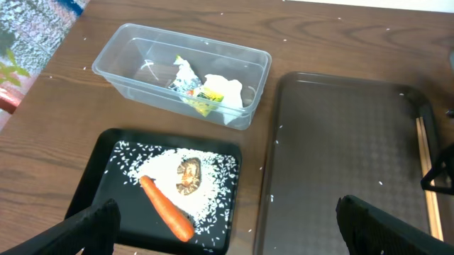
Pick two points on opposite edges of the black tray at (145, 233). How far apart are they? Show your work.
Physical span ~ 27.0 cm
Opposite edges: (81, 180), (234, 203)
Apparent span = sqrt((234 - 81)**2 + (203 - 180)**2) = 155 px
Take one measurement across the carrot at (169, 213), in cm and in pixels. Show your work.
Physical span ~ 13.3 cm
Opposite edges: (139, 181), (191, 237)
Apparent span = sqrt((191 - 139)**2 + (237 - 181)**2) = 76 px
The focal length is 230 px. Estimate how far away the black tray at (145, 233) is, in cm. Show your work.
Depth = focal length * physical span / apparent span = 230 * 27.0 / 155 = 40.1 cm
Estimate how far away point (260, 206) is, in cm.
39.2
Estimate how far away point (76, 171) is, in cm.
43.9
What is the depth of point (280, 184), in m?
0.405
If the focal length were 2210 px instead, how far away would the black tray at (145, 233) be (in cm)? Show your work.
Depth = focal length * physical span / apparent span = 2210 * 27.0 / 155 = 385.0 cm
